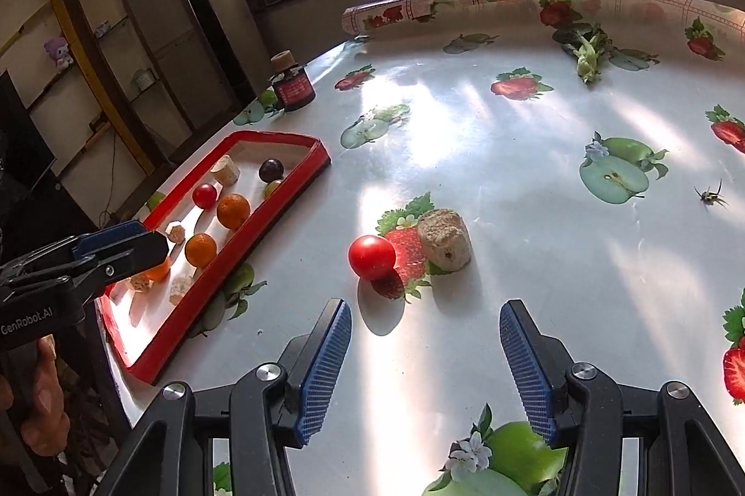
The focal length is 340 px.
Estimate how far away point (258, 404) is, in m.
0.063
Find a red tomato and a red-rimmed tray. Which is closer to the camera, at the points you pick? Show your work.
Red tomato: pixel (373, 256), depth ≈ 22.2 cm
Red-rimmed tray: pixel (146, 327), depth ≈ 24.9 cm
Depths: 22.2 < 24.9
Closer: red tomato
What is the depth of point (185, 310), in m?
0.228
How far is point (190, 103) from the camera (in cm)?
168.9
